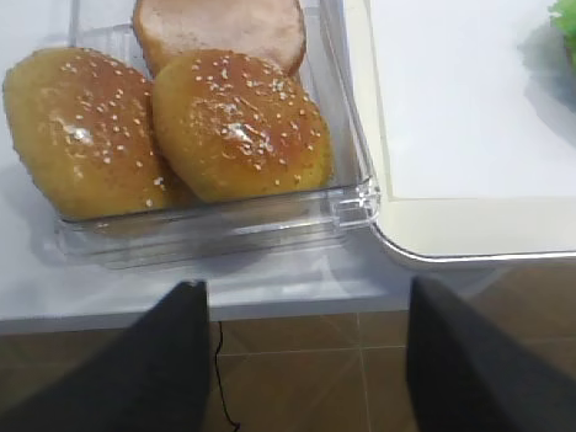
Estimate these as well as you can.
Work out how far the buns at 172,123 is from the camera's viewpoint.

9.9 inches

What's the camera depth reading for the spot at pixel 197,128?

9.7 inches

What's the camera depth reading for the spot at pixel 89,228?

9.6 inches

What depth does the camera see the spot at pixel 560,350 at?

40.9 inches

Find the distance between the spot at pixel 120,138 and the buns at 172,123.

0.9 inches

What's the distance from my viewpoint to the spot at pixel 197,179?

9.8 inches

